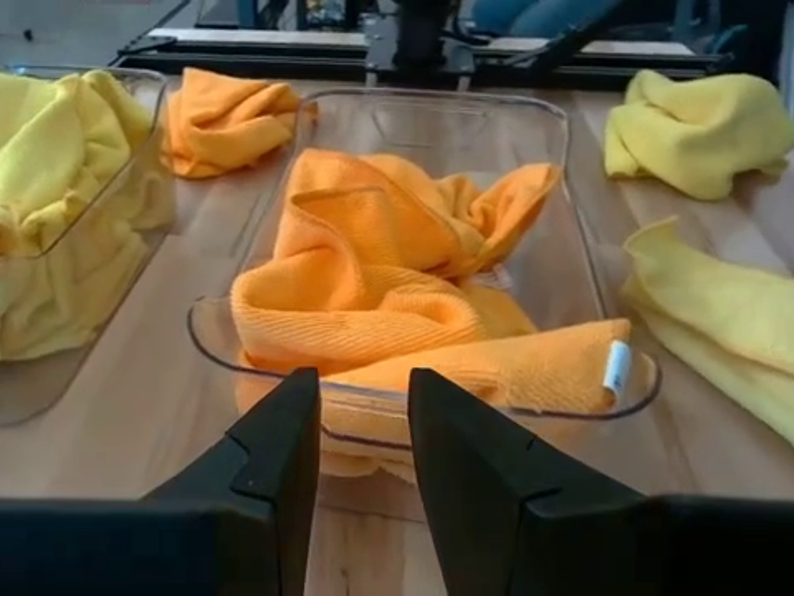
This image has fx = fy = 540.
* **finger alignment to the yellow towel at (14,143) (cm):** left by 19; up by 4
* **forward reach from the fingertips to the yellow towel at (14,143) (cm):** 22
